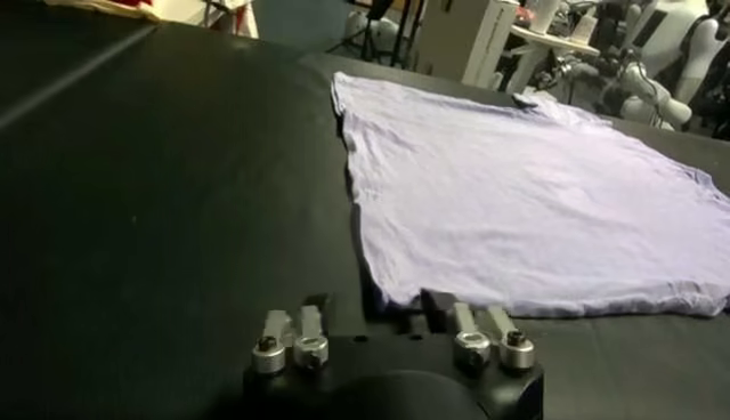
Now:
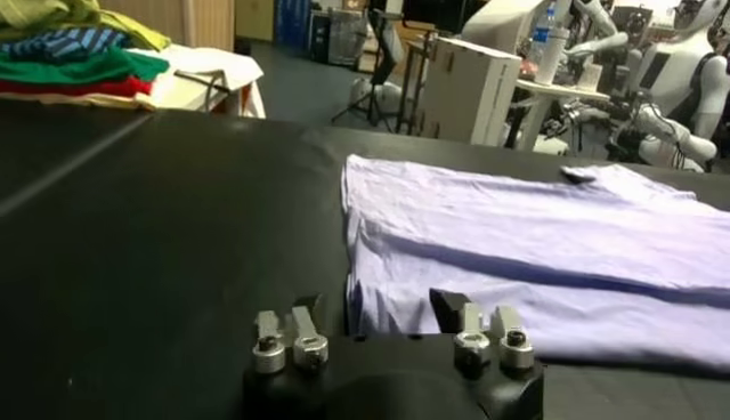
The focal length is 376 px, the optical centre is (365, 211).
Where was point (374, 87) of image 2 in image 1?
[370, 22]
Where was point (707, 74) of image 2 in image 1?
[698, 37]
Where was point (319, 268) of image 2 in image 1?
[313, 166]
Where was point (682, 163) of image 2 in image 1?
[659, 125]
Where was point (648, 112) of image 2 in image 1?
[634, 71]
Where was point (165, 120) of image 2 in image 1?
[169, 33]
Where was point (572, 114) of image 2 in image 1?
[564, 68]
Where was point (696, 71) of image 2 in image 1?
[688, 33]
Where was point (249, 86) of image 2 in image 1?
[244, 7]
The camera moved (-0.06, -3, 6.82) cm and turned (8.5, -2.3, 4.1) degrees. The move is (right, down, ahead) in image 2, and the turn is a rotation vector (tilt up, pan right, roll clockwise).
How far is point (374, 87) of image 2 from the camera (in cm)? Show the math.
In image 1: (370, 22)
Lens distortion: small
Corrected for the turn = (370, 22) rotated by (-8.5, 2.3, -4.1) degrees = (374, 87)
Shift in x = 374 - 374 = 0 px, too small to triangulate
Estimated depth ≈ 352.4 cm
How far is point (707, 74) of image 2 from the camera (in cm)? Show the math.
In image 1: (698, 37)
Lens distortion: small
Corrected for the turn = (698, 37) rotated by (-8.5, 2.3, -4.1) degrees = (693, 73)
Shift in x = 693 - 707 = -14 px
Pixels from centre = 693 - 365 = 328 px
Depth = (focal length * move right - pixels from centre * move ahead) / shift = (376 * (-0.06) - 328 * 6.82) / (-14) = (-22.56 - 2236.96) / (-14) = -2259.52 / (-14) = 161.4 cm
